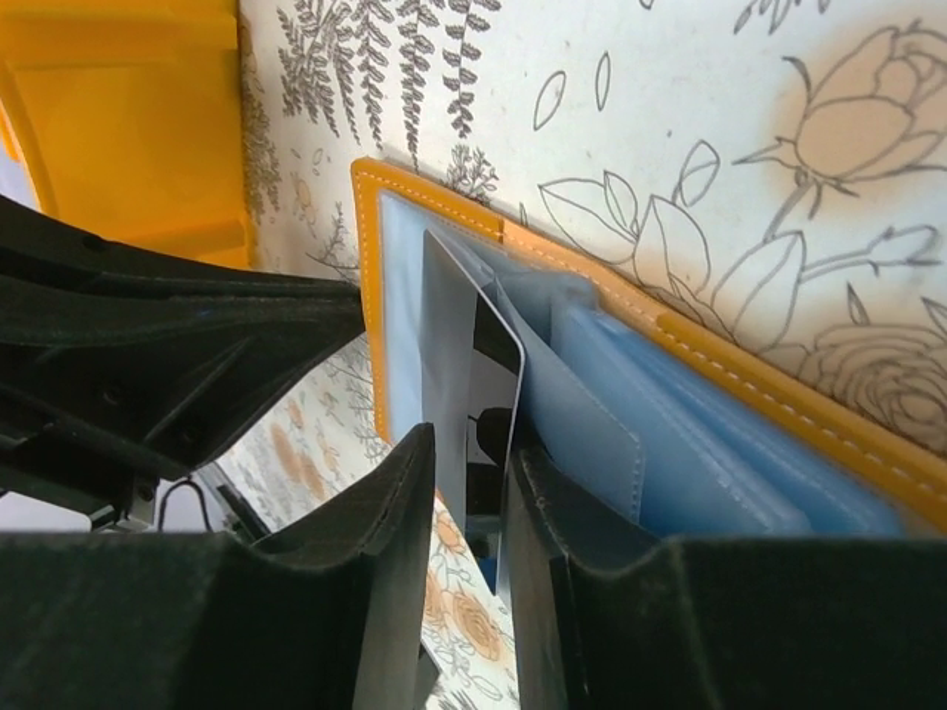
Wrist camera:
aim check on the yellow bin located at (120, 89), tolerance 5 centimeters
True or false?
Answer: False
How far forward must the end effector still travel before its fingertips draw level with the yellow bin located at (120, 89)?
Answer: About 11.1 centimeters
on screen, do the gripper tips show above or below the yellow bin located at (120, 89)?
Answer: Below
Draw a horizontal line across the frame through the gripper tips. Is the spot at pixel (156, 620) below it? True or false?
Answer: True
